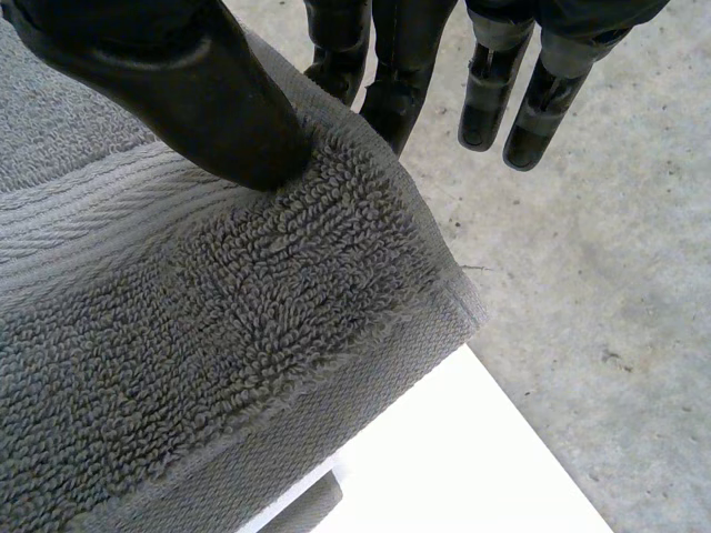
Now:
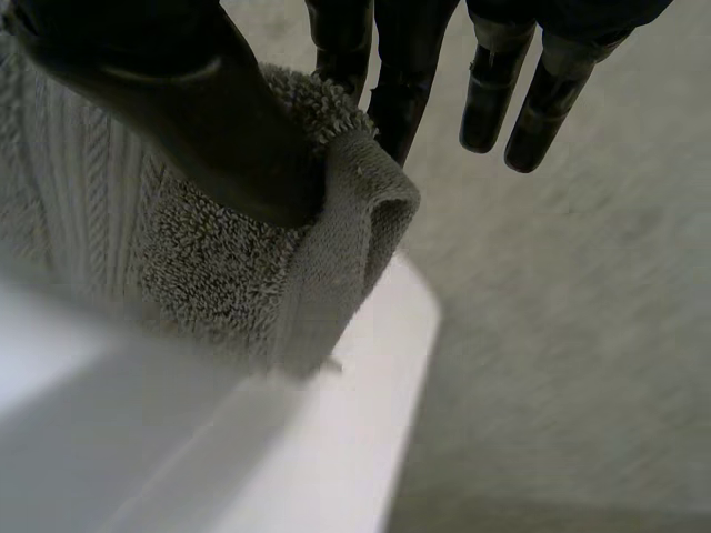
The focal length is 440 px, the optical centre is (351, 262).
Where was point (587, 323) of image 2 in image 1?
out of view
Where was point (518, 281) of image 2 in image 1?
out of view
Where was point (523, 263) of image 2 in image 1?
out of view
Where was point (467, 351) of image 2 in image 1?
out of view
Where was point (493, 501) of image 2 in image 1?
out of view
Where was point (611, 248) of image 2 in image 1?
out of view
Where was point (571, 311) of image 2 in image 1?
out of view
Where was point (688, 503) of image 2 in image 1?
out of view
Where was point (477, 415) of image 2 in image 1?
out of view
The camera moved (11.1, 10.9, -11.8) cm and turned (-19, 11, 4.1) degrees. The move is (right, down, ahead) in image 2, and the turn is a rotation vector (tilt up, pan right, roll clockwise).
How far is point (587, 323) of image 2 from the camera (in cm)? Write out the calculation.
Same point in image 1: out of view, so can't triangulate
Estimated depth ≈ 57.7 cm
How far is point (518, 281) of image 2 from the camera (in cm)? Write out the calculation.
Same point in image 1: out of view, so can't triangulate
Estimated depth ≈ 58.8 cm
